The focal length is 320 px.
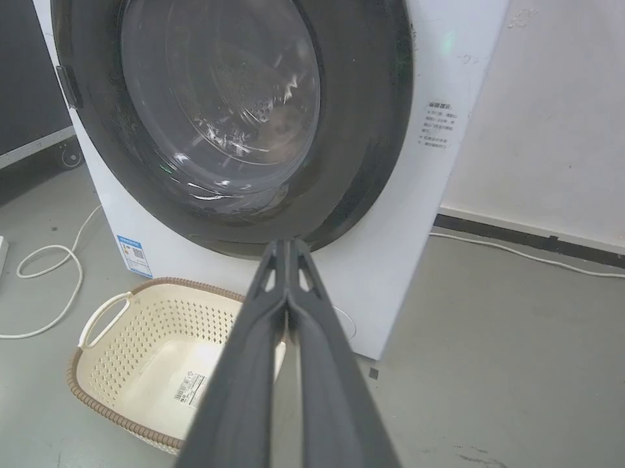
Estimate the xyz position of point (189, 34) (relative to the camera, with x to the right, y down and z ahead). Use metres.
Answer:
(-0.164, -0.267, 0.402)

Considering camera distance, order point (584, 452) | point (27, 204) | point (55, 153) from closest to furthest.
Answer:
point (584, 452), point (27, 204), point (55, 153)

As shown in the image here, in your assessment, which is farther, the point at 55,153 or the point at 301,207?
the point at 55,153

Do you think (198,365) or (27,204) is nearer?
(198,365)

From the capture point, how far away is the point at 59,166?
1210 millimetres

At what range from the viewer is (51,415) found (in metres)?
0.497

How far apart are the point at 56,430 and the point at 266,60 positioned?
2.209 feet

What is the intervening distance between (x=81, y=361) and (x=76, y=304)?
318 mm

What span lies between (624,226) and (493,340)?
1.671 feet

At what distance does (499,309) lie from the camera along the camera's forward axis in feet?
2.574

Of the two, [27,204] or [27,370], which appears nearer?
[27,370]

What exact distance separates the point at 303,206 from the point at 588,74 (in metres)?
0.742

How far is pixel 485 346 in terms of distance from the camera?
0.701m

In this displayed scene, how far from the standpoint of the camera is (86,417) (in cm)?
50.2

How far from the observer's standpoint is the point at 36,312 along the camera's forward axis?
655mm

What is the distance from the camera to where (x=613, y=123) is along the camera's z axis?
747 mm

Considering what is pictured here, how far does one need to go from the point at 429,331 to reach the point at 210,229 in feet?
1.711

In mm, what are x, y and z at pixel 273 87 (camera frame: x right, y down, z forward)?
(-51, -190, 406)

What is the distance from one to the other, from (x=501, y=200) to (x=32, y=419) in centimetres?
117.1

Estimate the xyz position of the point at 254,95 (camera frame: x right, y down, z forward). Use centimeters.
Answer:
(-8.0, -18.9, 42.4)

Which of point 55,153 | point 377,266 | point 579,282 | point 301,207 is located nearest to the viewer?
point 301,207

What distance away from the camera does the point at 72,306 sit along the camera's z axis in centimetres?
67.7

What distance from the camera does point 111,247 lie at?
2.770 ft
